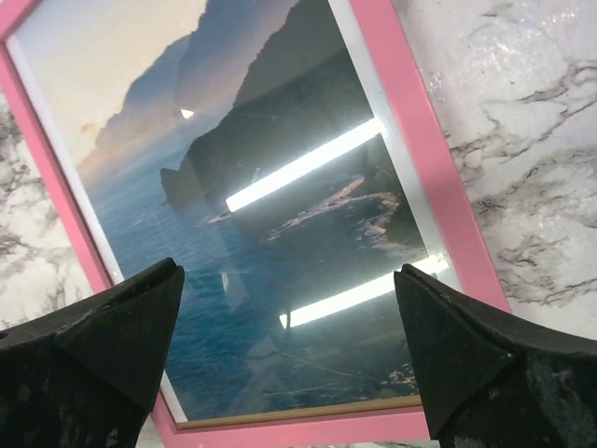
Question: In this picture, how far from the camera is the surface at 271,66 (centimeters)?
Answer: 23.9

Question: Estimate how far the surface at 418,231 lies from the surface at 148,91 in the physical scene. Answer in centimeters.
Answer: 22.5

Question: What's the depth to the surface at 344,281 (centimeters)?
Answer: 25.4

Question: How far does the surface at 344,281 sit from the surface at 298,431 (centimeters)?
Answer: 13.2

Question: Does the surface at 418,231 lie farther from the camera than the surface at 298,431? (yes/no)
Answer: No.

